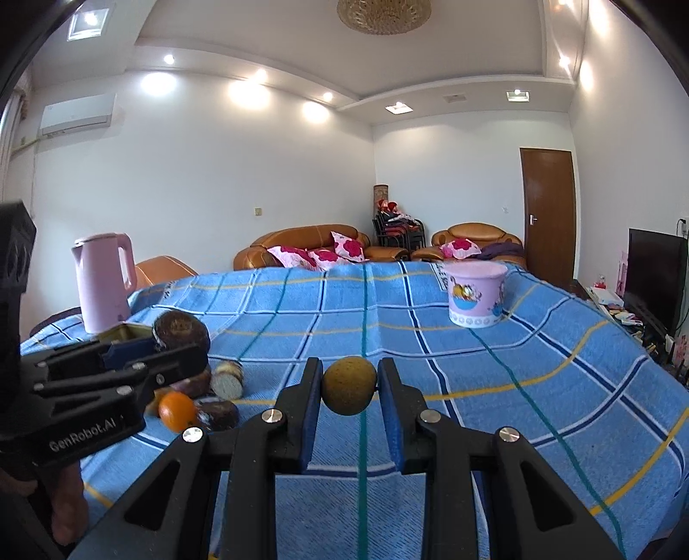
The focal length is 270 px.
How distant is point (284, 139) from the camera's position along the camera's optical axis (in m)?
2.863

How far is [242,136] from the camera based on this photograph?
241.7cm

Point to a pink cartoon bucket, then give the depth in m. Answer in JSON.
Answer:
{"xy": [474, 293], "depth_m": 0.339}

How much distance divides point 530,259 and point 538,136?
2.005m

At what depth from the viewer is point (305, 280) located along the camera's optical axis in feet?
1.662

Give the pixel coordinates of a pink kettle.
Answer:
[106,280]

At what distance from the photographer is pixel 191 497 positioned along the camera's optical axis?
0.137ft

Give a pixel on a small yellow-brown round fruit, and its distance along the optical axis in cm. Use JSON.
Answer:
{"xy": [349, 386], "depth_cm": 10.5}

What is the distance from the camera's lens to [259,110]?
8.173ft

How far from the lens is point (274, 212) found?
2.971 metres

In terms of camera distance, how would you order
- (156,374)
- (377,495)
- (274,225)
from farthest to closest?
1. (274,225)
2. (377,495)
3. (156,374)

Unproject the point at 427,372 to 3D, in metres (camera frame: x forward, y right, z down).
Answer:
(0.255, 0.082, 0.078)

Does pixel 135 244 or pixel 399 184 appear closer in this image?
pixel 135 244

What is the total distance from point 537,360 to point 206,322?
51.2 cm

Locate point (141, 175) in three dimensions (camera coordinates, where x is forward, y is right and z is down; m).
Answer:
(1.654, -1.874, -1.102)

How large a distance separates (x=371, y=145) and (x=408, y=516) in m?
5.095

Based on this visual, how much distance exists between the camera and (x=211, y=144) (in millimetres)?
2161

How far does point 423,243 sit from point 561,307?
4.107 metres

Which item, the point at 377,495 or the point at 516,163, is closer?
the point at 377,495

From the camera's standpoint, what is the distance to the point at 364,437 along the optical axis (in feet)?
0.585
